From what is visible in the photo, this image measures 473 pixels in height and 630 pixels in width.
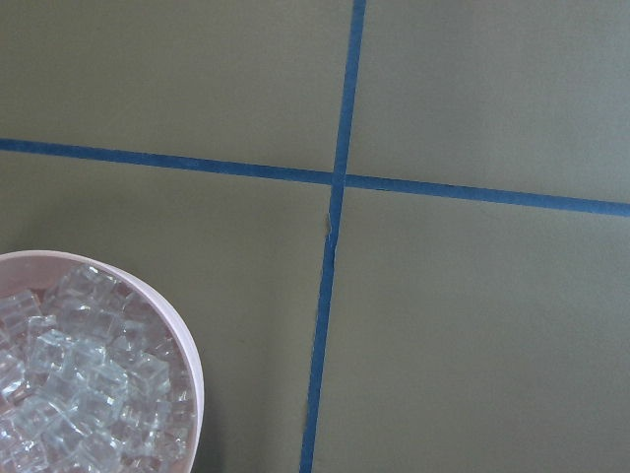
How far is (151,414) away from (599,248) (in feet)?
1.18

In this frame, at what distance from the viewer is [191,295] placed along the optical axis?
0.37m

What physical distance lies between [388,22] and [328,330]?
254 mm

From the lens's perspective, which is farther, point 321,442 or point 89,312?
point 321,442

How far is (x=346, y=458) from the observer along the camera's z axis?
1.200 ft

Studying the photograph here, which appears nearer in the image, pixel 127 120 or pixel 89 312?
pixel 89 312

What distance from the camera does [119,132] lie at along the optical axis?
0.38 meters

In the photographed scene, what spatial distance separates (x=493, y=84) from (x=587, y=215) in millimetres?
128

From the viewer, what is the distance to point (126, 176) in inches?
14.83

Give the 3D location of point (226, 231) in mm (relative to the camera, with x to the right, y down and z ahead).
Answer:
(-73, -3, 372)

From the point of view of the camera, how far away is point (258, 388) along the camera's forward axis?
0.37m

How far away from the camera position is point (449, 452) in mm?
363

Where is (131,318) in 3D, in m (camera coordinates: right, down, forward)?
(-0.130, 0.059, 0.321)

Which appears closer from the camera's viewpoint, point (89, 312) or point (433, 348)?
point (89, 312)

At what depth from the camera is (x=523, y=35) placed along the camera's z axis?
0.36 m

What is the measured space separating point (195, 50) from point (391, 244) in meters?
0.23

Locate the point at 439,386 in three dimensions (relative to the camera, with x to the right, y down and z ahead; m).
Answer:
(0.099, 0.121, 0.364)

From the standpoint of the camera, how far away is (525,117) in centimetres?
36.3

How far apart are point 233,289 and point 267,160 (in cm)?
10.9

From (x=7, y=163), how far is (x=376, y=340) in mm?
341

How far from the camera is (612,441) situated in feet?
1.17
